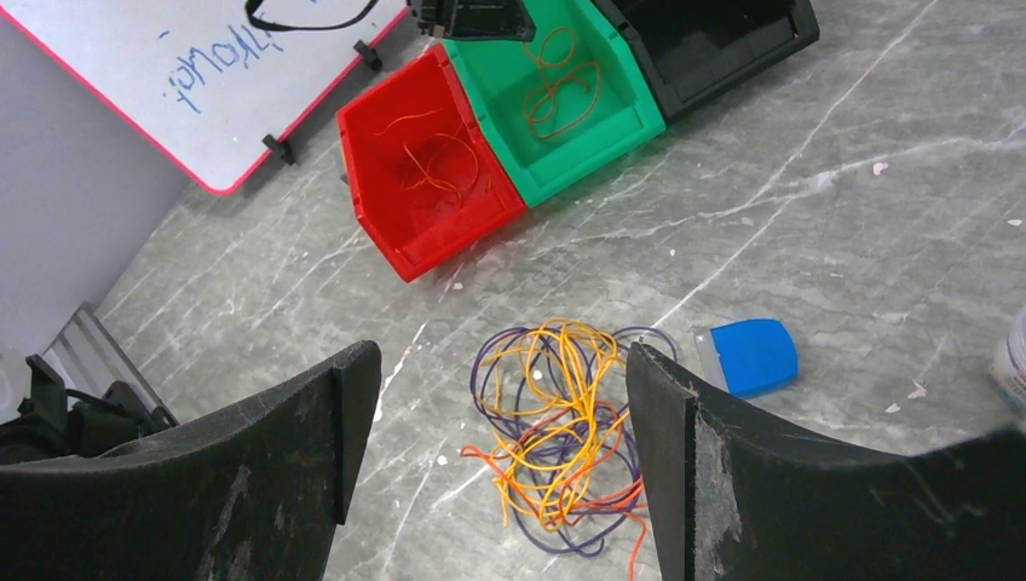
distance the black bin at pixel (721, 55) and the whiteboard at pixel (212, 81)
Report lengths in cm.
54.2 centimetres

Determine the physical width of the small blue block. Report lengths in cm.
4.2 centimetres

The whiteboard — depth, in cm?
58.8 centimetres

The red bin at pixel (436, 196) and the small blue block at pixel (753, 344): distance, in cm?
31.4 centimetres

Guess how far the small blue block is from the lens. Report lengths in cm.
30.9 centimetres

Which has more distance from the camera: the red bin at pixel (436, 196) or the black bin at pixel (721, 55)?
the red bin

